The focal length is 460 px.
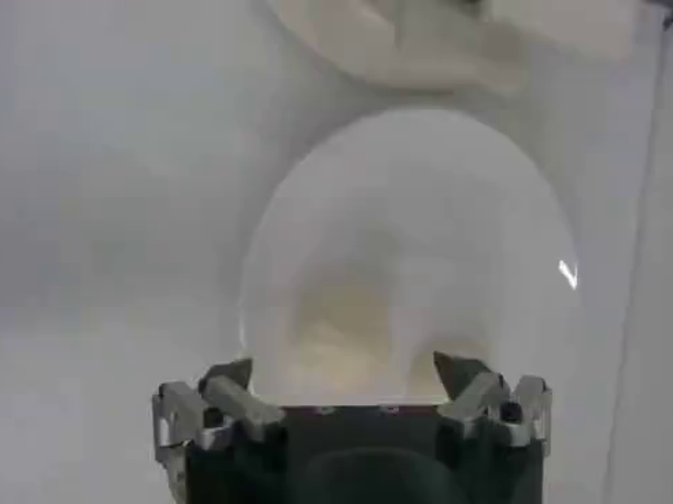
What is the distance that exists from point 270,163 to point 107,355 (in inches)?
7.00

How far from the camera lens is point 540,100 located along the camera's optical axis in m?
0.429

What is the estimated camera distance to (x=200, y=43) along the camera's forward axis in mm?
324

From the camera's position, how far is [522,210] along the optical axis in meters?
0.409

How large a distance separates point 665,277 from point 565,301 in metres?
0.104

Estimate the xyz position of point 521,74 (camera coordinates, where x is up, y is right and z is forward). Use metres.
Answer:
(0.162, 0.169, 0.418)

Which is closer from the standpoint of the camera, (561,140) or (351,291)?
(351,291)

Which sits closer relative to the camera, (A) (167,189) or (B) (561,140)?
(A) (167,189)

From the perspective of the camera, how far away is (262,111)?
0.339 meters

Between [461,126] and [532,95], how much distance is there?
0.099 meters

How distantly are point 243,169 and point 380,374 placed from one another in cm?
19.3

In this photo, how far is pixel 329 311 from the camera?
0.351m

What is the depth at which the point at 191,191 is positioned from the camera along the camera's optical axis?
1.058 feet

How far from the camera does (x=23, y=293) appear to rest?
0.947 ft

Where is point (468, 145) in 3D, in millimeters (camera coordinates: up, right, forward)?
(89, 110, 383)

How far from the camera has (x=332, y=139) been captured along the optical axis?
346 mm

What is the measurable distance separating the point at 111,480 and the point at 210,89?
284 millimetres

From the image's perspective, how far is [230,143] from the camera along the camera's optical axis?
33.2 centimetres

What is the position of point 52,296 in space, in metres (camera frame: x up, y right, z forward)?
(-0.029, -0.188, 0.294)

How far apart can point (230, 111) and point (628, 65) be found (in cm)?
41.1

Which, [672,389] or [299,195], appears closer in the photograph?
[299,195]
